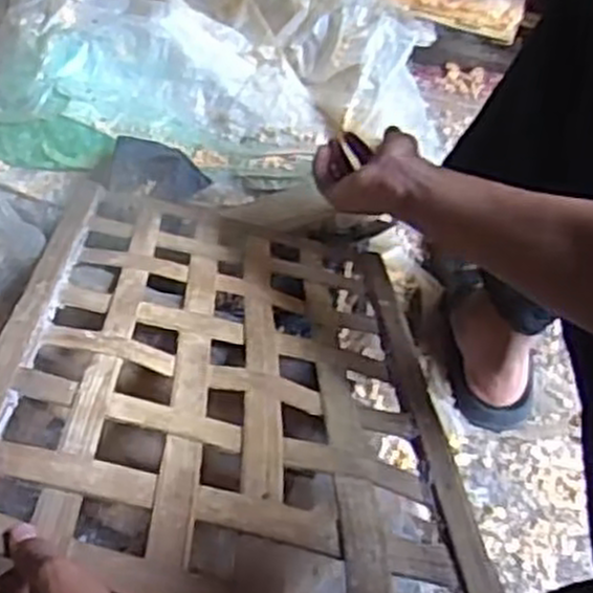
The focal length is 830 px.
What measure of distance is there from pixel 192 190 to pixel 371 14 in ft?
1.06

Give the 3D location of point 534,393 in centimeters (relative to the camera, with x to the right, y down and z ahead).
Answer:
(24.9, 10.1, 97.0)

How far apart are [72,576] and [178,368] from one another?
246 mm

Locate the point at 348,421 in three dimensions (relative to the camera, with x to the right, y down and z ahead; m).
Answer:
(0.034, 0.088, 0.624)

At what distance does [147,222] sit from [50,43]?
0.31 meters

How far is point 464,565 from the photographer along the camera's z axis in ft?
1.73

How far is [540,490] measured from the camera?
92.0 cm

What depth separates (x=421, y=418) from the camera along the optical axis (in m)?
0.65

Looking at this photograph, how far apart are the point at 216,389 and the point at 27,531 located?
0.21 metres

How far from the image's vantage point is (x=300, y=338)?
71.2cm

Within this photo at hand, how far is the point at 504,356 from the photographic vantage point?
883 mm

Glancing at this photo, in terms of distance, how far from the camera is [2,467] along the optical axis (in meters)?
0.48

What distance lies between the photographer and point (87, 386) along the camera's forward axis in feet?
1.85

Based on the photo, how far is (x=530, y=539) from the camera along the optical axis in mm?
891

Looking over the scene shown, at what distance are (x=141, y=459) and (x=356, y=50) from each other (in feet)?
2.06

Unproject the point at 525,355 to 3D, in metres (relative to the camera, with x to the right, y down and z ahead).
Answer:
(0.222, 0.056, 0.894)

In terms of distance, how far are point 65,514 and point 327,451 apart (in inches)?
7.55

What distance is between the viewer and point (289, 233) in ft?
3.03
